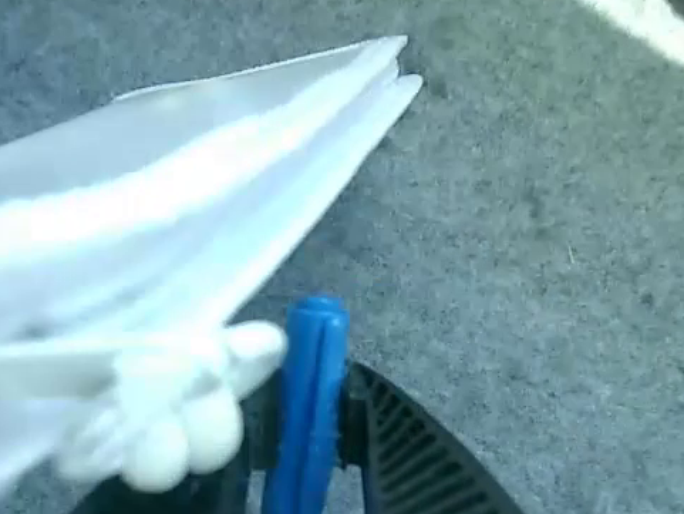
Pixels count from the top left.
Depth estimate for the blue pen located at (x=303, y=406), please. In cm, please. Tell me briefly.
Roughly 12.3 centimetres.
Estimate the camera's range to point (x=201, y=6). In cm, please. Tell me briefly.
About 30.8 centimetres.
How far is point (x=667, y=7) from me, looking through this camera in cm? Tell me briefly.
Roughly 28.1 centimetres.
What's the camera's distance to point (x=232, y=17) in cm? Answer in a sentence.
I'd say 30.5 centimetres.
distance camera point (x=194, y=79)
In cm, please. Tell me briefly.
30.1 centimetres or so.
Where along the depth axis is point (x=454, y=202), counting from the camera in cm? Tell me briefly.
Roughly 27.4 centimetres.
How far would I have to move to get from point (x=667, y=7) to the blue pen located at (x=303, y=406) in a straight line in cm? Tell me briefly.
Around 25.7 centimetres.
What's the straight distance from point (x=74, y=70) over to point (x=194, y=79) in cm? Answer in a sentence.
It's about 6.0 centimetres.
